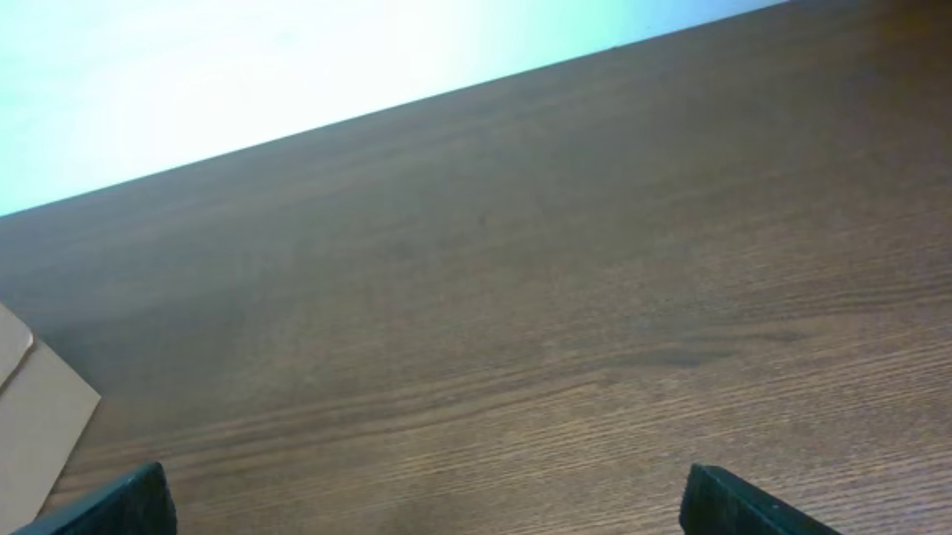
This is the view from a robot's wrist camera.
What's the fingertip-to-target distance if the target is the box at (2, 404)? In millimeters, please. About 291 mm.
